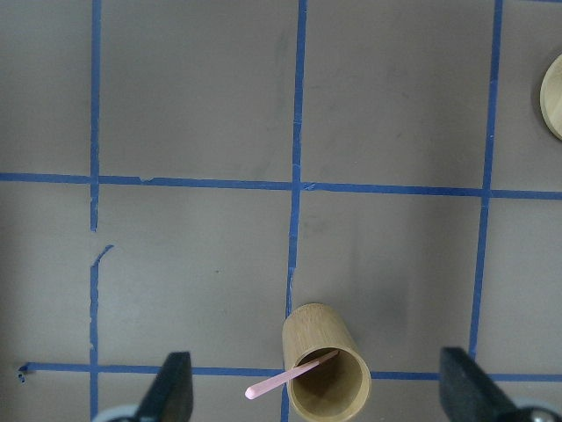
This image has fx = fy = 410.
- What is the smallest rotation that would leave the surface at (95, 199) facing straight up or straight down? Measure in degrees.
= 0
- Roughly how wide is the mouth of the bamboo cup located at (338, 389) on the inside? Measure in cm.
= 7.5
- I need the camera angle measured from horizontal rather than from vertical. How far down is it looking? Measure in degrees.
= 85
